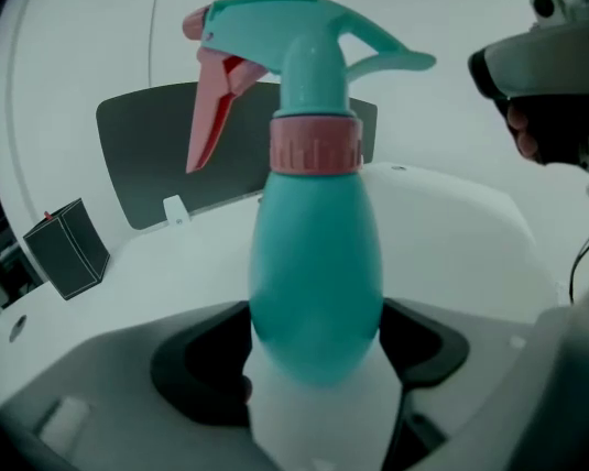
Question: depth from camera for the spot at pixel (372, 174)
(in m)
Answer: Approximately 0.497 m

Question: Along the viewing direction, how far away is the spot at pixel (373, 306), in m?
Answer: Approximately 0.062 m

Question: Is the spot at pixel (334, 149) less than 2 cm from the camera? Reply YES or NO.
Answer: NO

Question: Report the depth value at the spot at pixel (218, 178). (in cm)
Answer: Approximately 31.2 cm

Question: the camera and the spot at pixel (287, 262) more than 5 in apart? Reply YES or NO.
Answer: NO

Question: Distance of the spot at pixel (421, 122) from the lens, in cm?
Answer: Approximately 46.0 cm

